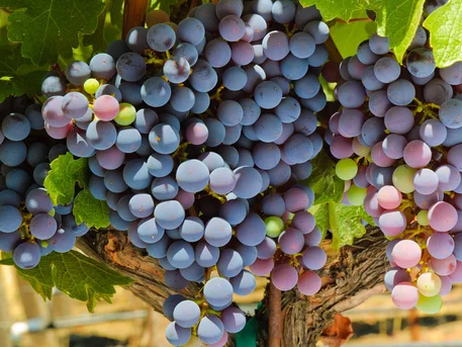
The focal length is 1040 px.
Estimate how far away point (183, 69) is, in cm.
52.7
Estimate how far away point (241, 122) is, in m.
0.557
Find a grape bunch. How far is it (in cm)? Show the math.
Position in the image: (412, 160)
Edges: (385, 38), (434, 312)
Span in pixels = sqrt((434 - 385)^2 + (312 - 38)^2) = 278 px
Actual span ≈ 14.6 cm
Depth = focal length * actual span / span in pixels = 1040 * 14.6 / 278 = 54.6 cm
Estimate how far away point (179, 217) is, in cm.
53.2
